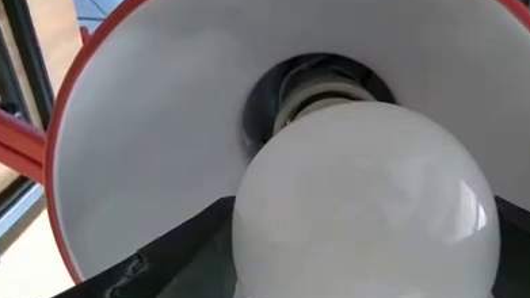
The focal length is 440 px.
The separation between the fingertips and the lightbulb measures 3 cm.
